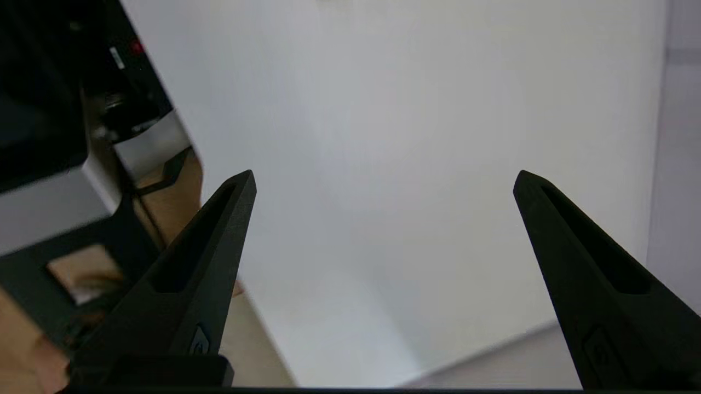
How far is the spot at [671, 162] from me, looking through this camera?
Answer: It's 507 mm away.
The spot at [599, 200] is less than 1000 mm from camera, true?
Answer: Yes.
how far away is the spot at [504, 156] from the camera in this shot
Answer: It's roughly 496 mm from the lens.
